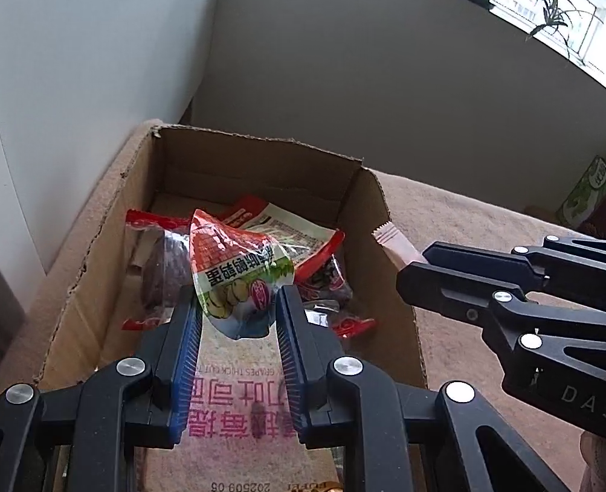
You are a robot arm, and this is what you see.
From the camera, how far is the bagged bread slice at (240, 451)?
0.132 metres.
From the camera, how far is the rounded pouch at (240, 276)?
0.115 metres.
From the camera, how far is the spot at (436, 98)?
0.744 metres.
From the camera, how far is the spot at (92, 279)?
0.163 metres.
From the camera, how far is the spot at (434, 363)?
0.251 metres.
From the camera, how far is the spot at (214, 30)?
0.631 metres.
